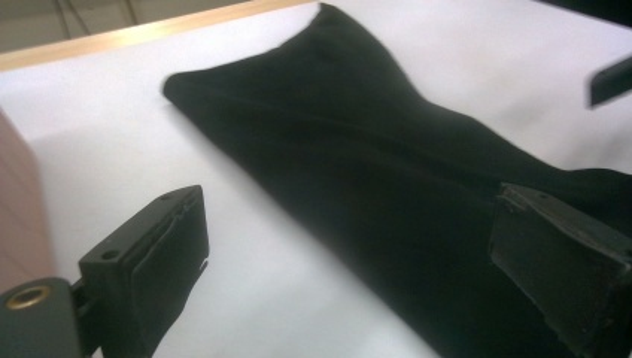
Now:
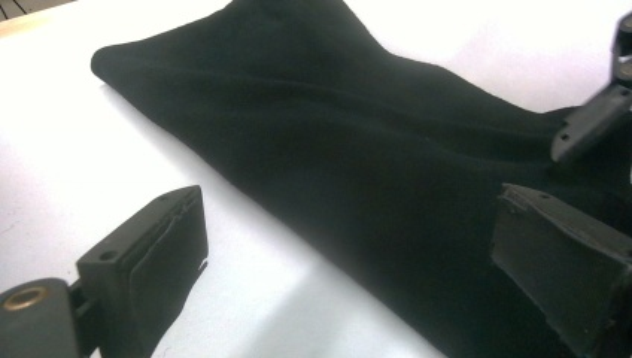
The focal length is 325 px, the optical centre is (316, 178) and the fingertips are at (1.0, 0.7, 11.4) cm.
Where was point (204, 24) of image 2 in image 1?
[263, 59]
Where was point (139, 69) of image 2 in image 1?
[203, 95]
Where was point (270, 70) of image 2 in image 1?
[319, 106]
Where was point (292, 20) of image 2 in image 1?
[342, 63]
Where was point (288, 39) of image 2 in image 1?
[336, 79]
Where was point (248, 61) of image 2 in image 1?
[299, 96]
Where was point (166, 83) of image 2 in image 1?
[224, 110]
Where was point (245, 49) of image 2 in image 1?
[297, 85]
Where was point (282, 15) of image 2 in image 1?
[333, 58]
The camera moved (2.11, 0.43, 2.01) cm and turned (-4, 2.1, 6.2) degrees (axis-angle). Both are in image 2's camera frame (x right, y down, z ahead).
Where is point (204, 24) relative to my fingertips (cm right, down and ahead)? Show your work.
In image 1: (263, 59)
Lens distortion: small
Without the rotation = (263, 59) rotated by (4, -2.1, -6.2) degrees = (235, 39)
Disparity in x = 235 - 204 = 31 px
Pixels from centre = 235 - 316 = -81 px
Depth = (focal length * move right - pixels from centre * move ahead) / disparity = (325 * 2.11 - (-81) * 2.01) / 31 = (685.75 - (-162.81)) / 31 = 848.56 / 31 = 27.4 cm
Right of the camera = (x - centre x) * depth / focal length = (204 - 316) * 27.4 / 325 = -9.4 cm
Down from the camera = (y - centre y) * depth / focal length = (24 - 178) * 27.4 / 325 = -13.0 cm
From the fingertips = (right, down, depth) - fingertips = (-9.4, -13.0, 27.4) - (1.0, 0.7, 11.4) = (-10.4, -13.7, 16.0) cm
Between the fingers? no
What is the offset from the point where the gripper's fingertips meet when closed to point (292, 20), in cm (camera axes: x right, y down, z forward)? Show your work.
In image 1: (342, 63)
Lens distortion: small
Without the rotation = (342, 63) rotated by (4, -2.1, -6.2) degrees = (316, 35)
Disparity in x = 316 - 292 = 24 px
Pixels from centre = 316 - 316 = 0 px
Depth = (focal length * move right - pixels from centre * move ahead) / disparity = (325 * 2.11 - 0 * 2.01) / 24 = (685.75 - 0) / 24 = 685.75 / 24 = 28.6 cm
Right of the camera: about -2.1 cm
Down from the camera: about -14.1 cm
From the fingertips = (right, down, depth) - fingertips = (-2.1, -14.1, 28.6) - (1.0, 0.7, 11.4) = (-3.1, -14.8, 17.2) cm
Between the fingers? no
